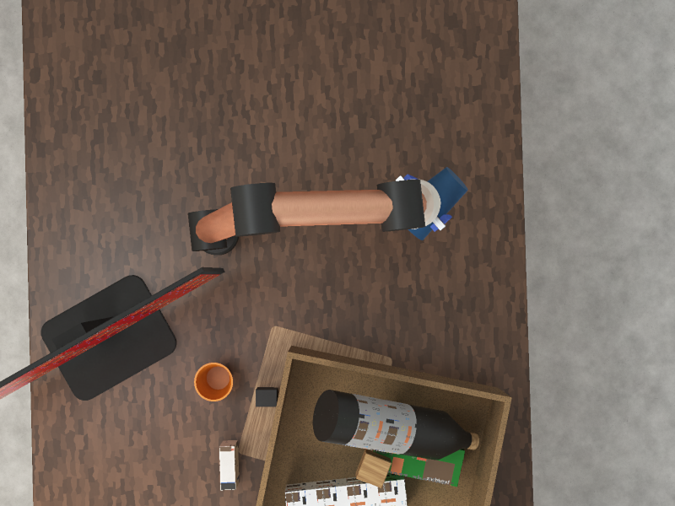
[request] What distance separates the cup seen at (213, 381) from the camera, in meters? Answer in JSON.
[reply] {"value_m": 2.13}
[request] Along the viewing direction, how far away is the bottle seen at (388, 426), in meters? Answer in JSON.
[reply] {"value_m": 1.90}
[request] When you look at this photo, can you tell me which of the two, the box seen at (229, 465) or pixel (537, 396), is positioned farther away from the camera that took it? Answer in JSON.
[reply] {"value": "pixel (537, 396)"}
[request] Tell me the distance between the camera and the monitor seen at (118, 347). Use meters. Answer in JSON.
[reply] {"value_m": 2.12}
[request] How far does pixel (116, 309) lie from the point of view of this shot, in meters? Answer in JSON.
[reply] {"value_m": 2.13}
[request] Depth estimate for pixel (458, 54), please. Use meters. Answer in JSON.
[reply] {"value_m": 2.15}
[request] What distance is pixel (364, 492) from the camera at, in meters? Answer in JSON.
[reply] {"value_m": 2.05}
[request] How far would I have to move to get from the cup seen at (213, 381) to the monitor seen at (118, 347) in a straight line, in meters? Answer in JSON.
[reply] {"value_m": 0.19}
